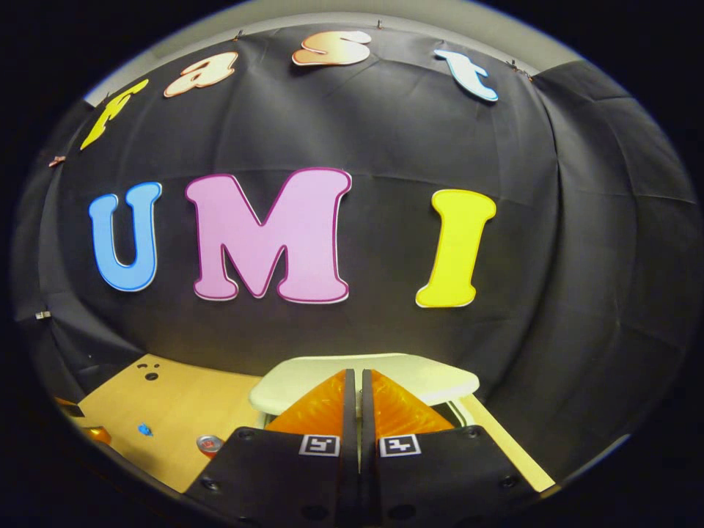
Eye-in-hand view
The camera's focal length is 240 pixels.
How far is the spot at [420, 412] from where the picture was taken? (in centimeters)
Depth: 8.6cm.
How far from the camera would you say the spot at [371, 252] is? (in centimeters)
Maybe 46.6cm.
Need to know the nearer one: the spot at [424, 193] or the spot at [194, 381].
The nearer one is the spot at [424, 193].
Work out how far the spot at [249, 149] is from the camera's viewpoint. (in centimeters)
Roughly 39.3cm from the viewpoint.
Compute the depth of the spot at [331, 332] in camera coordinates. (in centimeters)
51.6cm from the camera.
